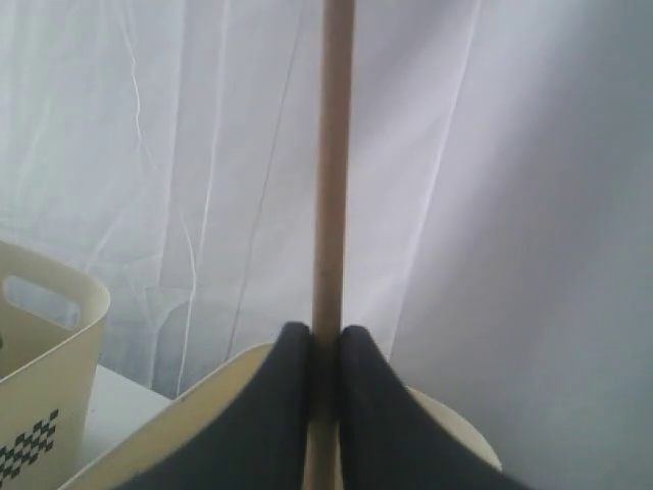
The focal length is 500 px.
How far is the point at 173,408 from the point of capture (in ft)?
0.946

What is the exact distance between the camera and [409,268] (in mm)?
434

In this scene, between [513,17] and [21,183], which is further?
[21,183]

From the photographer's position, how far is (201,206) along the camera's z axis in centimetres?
51.0

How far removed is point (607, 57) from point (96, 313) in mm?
404

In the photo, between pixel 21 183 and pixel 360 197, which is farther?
pixel 21 183

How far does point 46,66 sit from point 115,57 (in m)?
0.094

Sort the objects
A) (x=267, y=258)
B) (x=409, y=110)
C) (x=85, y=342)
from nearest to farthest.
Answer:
(x=85, y=342) < (x=409, y=110) < (x=267, y=258)

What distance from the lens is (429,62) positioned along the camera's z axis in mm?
393

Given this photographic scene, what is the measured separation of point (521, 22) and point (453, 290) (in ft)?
0.694

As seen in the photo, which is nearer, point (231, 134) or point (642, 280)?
point (642, 280)

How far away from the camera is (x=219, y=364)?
54.7cm

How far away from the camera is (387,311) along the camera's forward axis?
1.481 feet

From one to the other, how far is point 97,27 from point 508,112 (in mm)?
400

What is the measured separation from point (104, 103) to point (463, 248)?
0.386m

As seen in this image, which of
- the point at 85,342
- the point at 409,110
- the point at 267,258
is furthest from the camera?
the point at 267,258

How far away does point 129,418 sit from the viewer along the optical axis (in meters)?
0.474

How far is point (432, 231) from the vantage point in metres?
0.420

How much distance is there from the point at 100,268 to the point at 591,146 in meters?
0.511

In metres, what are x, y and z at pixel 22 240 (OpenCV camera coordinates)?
(-0.365, 0.022, 0.614)

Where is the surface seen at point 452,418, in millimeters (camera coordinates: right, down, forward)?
(85, 130, 337)

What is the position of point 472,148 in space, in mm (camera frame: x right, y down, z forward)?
(115, -57, 393)

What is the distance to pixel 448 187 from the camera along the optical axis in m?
0.407
